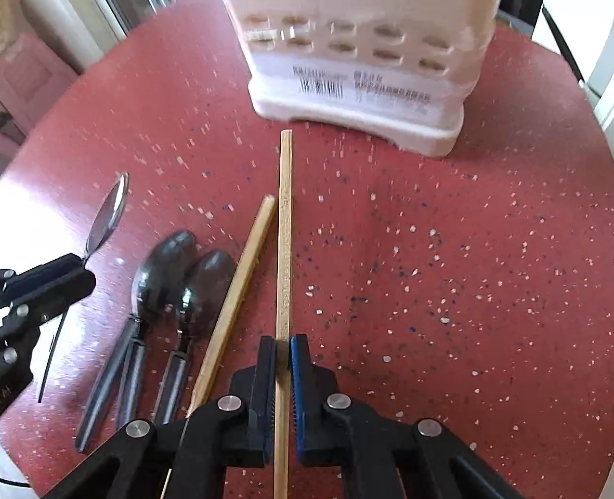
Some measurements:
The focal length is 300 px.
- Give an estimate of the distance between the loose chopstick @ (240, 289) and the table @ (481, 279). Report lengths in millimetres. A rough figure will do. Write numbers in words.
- one hundred thirty-four millimetres
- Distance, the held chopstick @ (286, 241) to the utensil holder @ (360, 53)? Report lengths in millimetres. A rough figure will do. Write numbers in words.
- one hundred ten millimetres
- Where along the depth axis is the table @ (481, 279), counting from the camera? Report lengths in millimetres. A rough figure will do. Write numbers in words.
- one hundred forty-seven millimetres
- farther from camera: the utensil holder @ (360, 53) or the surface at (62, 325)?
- the surface at (62, 325)
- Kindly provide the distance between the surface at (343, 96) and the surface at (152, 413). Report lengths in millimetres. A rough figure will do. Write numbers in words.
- two hundred nineteen millimetres
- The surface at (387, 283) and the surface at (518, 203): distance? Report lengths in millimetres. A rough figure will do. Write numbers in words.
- one hundred seventeen millimetres
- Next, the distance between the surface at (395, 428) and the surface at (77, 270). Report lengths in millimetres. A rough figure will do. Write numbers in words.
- one hundred sixty-four millimetres
